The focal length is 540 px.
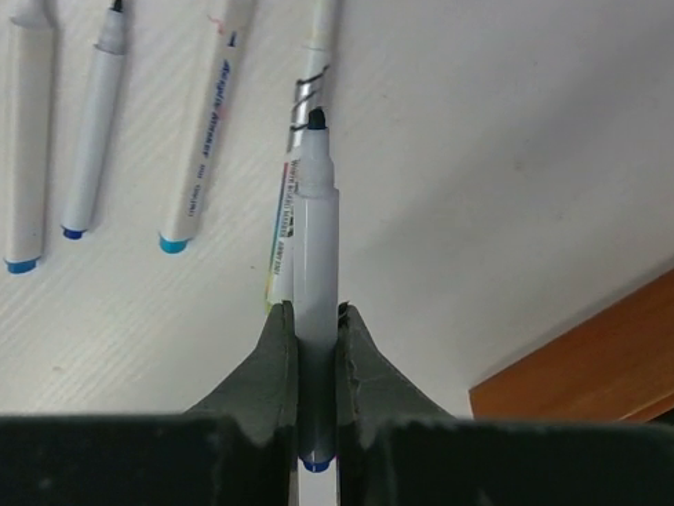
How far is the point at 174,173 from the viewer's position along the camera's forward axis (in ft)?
0.603

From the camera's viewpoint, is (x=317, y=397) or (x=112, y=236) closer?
(x=317, y=397)

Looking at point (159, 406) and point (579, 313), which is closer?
point (579, 313)

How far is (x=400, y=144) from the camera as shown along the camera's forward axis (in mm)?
182

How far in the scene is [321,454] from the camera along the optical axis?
0.108 m

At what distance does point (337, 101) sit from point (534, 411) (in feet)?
0.435

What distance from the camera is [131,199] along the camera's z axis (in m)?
0.195

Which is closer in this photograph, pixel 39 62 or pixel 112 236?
pixel 39 62

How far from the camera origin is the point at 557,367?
8.14 inches

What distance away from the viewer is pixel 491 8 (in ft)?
0.533

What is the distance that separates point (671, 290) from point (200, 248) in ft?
0.571

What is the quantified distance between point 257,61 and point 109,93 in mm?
50

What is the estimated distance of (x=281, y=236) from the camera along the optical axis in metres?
0.192

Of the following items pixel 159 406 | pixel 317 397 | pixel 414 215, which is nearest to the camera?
pixel 317 397

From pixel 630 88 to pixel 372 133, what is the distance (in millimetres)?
83

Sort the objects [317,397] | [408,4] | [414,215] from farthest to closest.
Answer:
1. [414,215]
2. [408,4]
3. [317,397]

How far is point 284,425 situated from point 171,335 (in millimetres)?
167

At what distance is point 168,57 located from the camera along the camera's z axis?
17.2 cm

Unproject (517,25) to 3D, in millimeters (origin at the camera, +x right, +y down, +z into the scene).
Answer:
(55, -70, 165)

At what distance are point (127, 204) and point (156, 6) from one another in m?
0.070

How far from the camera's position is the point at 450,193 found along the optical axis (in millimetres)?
190

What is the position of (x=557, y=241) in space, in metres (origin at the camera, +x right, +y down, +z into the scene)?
(0.081, -0.004, 0.198)

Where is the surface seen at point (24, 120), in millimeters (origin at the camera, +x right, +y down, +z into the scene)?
(-106, -45, 178)
